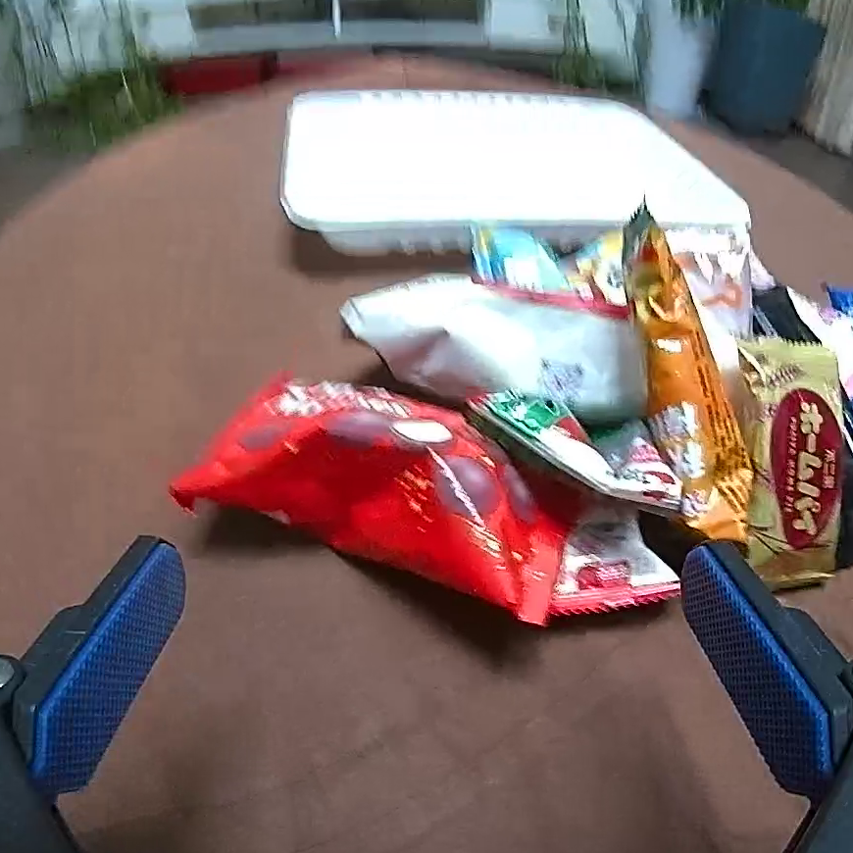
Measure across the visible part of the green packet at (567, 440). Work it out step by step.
Physical size ~ 7.4 cm
Opposite edges: (468, 407), (677, 477)
Apparent size = sqrt((677 - 468)**2 + (477 - 407)**2) = 220 px
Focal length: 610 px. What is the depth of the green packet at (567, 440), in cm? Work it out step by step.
Depth = focal length * physical size / apparent size = 610 * 7.4 / 220 = 20.5 cm
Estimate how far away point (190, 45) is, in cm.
197.5
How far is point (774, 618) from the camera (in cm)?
8.2
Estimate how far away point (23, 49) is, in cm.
169.3
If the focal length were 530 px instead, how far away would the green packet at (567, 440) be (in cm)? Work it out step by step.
Depth = focal length * physical size / apparent size = 530 * 7.4 / 220 = 17.8 cm
